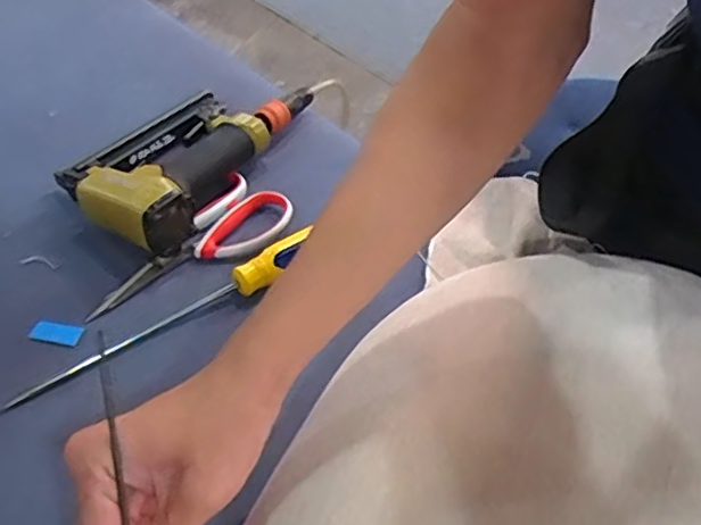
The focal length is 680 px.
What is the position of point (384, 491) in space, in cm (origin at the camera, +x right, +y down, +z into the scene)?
(1.8, 12.1, 35.8)

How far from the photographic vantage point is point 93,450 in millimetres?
311

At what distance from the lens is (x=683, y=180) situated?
493mm

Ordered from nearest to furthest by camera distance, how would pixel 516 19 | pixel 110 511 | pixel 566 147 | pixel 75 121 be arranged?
1. pixel 110 511
2. pixel 516 19
3. pixel 566 147
4. pixel 75 121

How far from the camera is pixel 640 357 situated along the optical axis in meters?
0.426

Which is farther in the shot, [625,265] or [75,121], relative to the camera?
[75,121]

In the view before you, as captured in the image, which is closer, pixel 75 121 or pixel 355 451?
pixel 355 451

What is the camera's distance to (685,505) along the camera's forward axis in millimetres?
359

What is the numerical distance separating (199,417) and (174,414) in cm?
1.2

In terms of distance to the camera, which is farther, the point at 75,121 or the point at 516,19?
the point at 75,121

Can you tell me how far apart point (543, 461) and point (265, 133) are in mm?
392

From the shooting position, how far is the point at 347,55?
2.339 m

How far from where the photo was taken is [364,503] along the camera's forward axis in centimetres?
35.3

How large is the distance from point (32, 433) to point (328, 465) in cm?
20.6

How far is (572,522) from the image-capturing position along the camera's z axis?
0.349 meters

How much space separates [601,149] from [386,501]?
31.6 cm

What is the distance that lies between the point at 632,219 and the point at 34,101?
56.9 cm

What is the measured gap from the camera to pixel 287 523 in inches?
13.90

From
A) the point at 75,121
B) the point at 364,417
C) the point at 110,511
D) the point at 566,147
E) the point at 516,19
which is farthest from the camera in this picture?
the point at 75,121

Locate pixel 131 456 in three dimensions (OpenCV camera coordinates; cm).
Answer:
(-10.0, 8.9, 31.2)

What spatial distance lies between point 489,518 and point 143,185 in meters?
0.361

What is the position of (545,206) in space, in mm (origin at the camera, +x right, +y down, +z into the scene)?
(161, -47, 562)

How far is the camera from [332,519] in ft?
1.142
